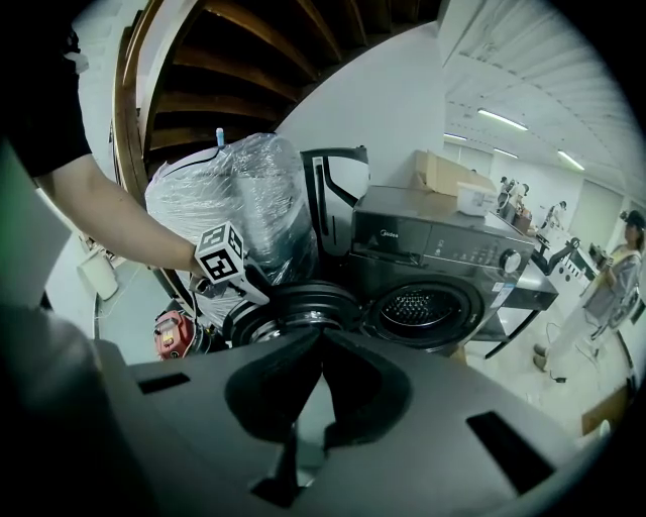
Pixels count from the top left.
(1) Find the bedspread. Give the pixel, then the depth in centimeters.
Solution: Not in this picture.
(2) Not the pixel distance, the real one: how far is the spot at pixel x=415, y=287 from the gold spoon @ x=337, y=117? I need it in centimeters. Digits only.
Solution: Gold spoon not found.
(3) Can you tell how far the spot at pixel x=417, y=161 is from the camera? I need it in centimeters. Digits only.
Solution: 106.0
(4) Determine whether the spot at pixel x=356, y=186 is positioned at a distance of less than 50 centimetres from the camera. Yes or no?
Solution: No.
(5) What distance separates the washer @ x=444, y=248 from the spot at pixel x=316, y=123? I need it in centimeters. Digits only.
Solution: 155.7
